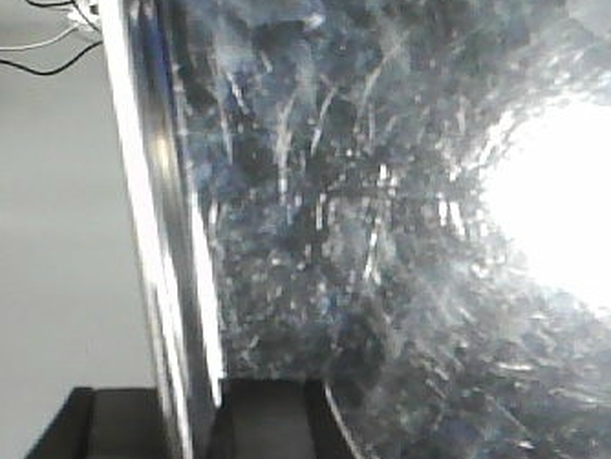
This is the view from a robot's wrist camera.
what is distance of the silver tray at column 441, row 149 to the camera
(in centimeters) about 16.6 cm
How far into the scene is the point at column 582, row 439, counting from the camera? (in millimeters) about 168 mm
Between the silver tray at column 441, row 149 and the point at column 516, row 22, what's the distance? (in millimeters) about 27 mm
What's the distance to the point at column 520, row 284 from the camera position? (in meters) about 0.166 m
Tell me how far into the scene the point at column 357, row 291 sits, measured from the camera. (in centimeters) about 16.3 cm
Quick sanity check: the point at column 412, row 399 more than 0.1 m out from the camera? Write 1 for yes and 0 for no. 1
